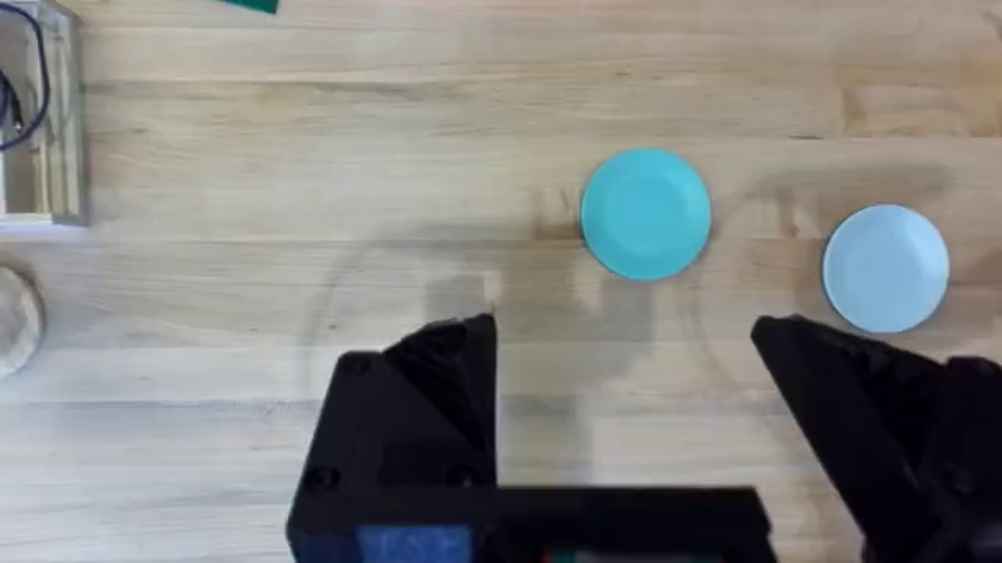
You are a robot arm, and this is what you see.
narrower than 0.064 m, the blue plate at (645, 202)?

No.

